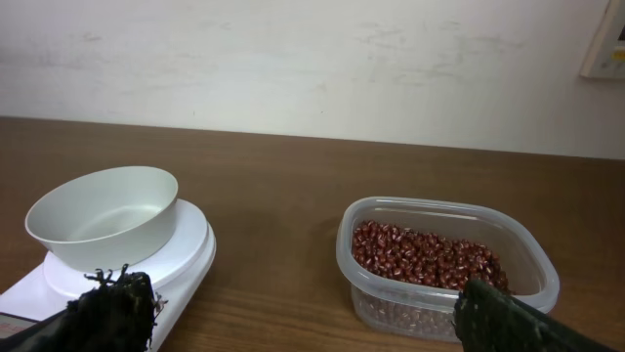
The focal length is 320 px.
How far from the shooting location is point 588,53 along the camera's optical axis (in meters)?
0.494

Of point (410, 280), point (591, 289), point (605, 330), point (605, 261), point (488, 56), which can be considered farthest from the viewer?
point (488, 56)

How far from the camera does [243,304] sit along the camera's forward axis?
290mm

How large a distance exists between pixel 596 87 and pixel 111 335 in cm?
70.3

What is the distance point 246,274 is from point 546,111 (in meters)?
0.564

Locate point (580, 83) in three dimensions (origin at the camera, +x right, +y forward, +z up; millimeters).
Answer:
(445, 516, 151)

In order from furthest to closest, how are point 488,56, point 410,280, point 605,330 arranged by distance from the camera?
point 488,56, point 605,330, point 410,280

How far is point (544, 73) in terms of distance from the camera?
0.517 m

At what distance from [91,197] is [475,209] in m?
0.378

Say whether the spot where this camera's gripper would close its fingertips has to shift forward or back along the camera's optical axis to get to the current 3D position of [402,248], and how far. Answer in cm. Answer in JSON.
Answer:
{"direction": "forward", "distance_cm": 18.4}

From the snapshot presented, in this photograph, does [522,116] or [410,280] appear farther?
[522,116]

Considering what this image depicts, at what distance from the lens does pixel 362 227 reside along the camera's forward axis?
297mm

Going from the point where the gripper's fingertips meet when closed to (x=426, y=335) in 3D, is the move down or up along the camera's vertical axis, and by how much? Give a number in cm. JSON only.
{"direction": "down", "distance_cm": 9.5}

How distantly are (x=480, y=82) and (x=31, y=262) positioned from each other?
26.39 inches

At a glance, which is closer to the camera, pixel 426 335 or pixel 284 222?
pixel 426 335

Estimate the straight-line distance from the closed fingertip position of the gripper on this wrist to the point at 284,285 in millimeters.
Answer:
230

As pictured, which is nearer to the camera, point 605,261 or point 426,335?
point 426,335

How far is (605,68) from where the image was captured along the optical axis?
491 millimetres

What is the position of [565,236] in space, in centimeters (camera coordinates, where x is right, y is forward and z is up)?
(31.0, 38.0, -7.3)

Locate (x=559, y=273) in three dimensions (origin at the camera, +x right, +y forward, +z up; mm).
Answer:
(260, 327, -102)

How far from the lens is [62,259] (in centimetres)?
25.6

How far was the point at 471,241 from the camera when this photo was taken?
301mm

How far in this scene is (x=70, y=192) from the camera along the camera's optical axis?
1.006 ft

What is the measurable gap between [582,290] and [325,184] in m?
0.314

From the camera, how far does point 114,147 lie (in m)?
0.586

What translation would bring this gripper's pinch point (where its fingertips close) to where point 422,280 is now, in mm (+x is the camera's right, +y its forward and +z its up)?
(89, 156, -48)

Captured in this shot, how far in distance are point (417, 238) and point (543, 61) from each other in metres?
0.428
